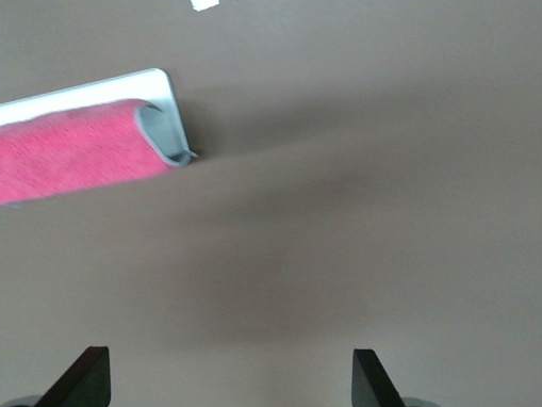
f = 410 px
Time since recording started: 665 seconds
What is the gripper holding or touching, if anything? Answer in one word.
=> Nothing
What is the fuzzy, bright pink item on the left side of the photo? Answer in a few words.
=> A pink cloth
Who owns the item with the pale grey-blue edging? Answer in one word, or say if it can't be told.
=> Unknown
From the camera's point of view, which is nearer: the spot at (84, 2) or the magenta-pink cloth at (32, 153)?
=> Pretty sure it's the magenta-pink cloth at (32, 153).
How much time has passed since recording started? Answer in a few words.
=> 665 seconds
